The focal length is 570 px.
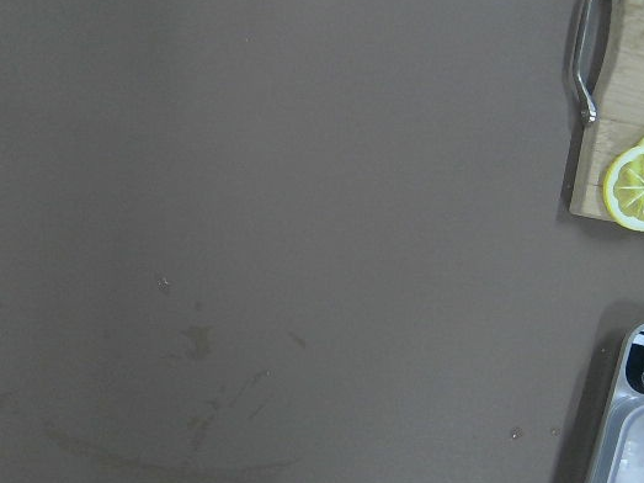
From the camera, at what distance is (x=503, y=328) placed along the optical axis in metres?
0.40

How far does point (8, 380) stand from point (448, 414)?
0.951ft

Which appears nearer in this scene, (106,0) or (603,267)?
(106,0)

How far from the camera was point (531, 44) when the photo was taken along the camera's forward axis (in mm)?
386

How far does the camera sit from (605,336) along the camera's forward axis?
1.329 feet

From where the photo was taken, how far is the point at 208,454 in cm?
37.7

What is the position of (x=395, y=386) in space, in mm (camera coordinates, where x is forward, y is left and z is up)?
(389, -51, -100)

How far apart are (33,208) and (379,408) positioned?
0.26 metres

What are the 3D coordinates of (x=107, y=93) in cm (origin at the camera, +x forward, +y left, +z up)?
(35.8, 13.1, 9.1)

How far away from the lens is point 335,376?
0.38 meters

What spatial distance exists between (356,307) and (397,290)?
3.0 cm

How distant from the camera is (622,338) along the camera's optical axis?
407mm

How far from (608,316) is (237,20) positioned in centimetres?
32.4

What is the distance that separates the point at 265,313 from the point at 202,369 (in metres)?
0.05

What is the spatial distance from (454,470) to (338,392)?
103 millimetres

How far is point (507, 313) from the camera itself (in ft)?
1.30

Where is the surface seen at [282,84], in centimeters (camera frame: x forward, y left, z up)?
(37.0, 2.5, 10.0)

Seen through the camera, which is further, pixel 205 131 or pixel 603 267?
pixel 603 267

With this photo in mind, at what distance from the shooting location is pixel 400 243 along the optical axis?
384 mm

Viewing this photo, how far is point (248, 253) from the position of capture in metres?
0.37
